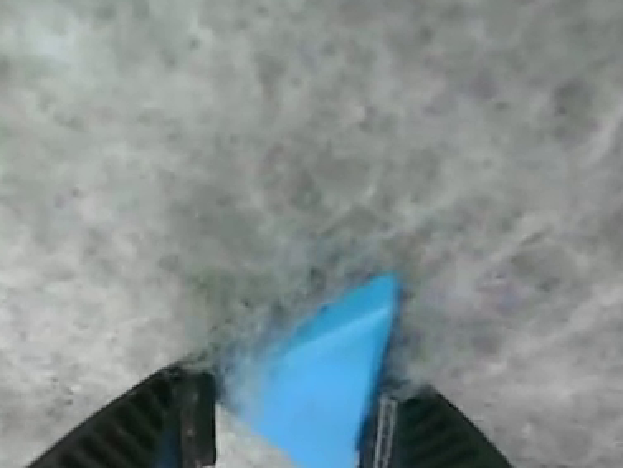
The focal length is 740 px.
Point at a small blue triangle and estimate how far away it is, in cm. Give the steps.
Pixel: (316, 381)
Edge pixels: (251, 361), (375, 389)
Span in pixels = √((375 − 251)² + (389 − 361)²) = 127 px
Real span ≈ 2.0 cm
Distance from the camera = focal length × real span ÷ span in pixels = 740 × 2.0 ÷ 127 = 11.7 cm
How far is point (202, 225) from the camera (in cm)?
10.2
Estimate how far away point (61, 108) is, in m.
0.09
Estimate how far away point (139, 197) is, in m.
0.10
